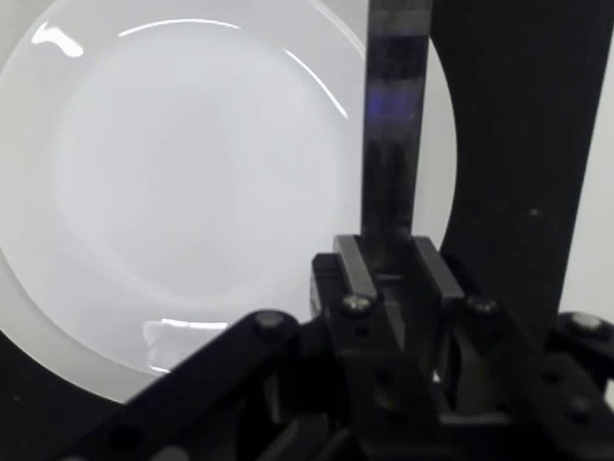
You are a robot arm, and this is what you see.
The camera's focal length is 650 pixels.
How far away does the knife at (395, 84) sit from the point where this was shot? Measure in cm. It's about 15.1 cm away.
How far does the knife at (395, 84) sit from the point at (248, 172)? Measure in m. Straight line: 0.149 m.
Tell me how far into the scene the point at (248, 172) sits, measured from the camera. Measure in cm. About 29.2 cm.
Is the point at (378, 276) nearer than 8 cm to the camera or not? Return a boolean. false
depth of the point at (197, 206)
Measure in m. Roughly 0.298 m from the viewpoint.
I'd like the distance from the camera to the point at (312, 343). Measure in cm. The point at (312, 343) sits about 12.4 cm away.
